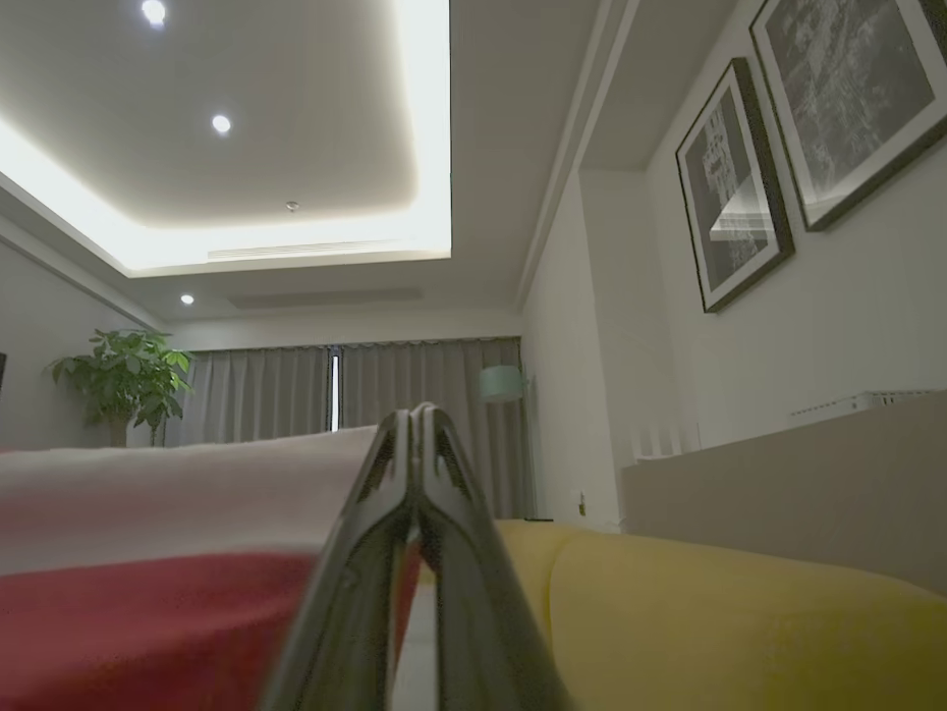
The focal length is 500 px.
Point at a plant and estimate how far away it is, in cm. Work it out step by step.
Pixel: (127, 376)
Opposite edges: (106, 420), (137, 329)
Size in the image = √((137 − 106)² + (420 − 329)²) = 96 px
True size ≈ 63.8 cm
Depth = focal length × true size / size in the image = 500 × 63.8 / 96 = 332.3 cm
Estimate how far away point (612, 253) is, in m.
2.04
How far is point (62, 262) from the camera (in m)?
3.06
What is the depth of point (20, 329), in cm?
277.8
